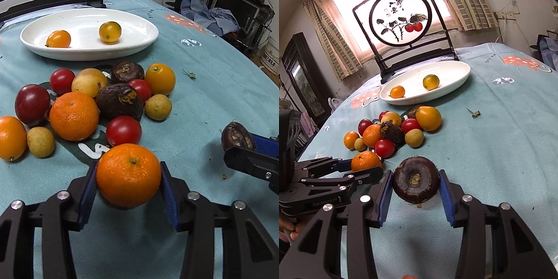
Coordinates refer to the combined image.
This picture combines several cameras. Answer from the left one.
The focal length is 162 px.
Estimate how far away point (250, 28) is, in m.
0.783
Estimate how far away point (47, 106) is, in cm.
13.7
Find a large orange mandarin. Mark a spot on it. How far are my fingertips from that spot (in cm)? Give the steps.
Where the fingertips would meet: pixel (127, 165), depth ≈ 13.1 cm
Large orange mandarin: pixel (129, 175), depth ≈ 9.2 cm
Forward = object depth − fingertip depth = 9.2 − 13.1 = -3.9 cm
Right of the fingertips ≈ 0.1 cm
Down from the fingertips ≈ -0.5 cm
Distance = √(forward² + right² + down²) = √((-3.9)² + 0.1² + (-0.5)²) = 3.9 cm
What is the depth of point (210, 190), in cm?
12.4
